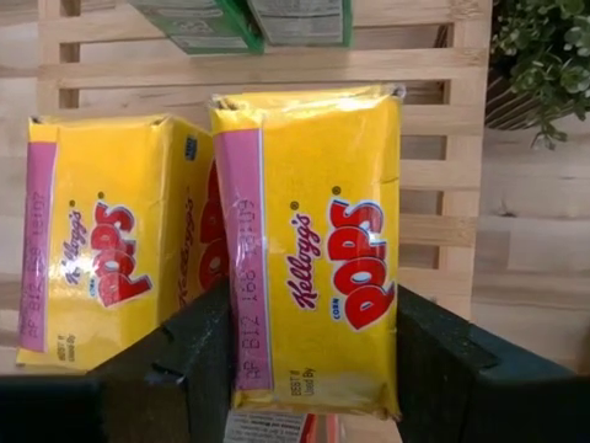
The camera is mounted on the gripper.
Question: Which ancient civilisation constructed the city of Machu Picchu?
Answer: The Inca civilisation

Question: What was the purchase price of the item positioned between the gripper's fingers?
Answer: The purchase price cannot be determined from the photo.

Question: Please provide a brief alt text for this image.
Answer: A robotic gripper is positioned around a small Kellogg's Corn Pops box above a slatted wooden surface, with other boxes and a plant nearby.

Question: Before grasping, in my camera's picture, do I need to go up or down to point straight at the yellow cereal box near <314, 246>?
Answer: up

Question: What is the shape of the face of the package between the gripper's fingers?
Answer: Rectangular

